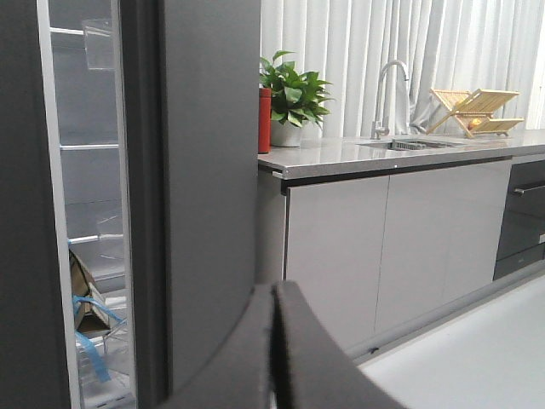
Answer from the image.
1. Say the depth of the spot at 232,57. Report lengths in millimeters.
That's 1039 millimeters.
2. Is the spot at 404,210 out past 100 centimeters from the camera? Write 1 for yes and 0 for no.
1
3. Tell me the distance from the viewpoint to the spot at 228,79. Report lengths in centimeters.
Estimated at 103.8 centimeters.
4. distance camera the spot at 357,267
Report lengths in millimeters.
It's roughly 1601 millimeters from the lens.
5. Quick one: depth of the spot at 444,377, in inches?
61.0 inches or so.
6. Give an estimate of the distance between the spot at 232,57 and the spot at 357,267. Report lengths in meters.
They're about 0.938 meters apart.
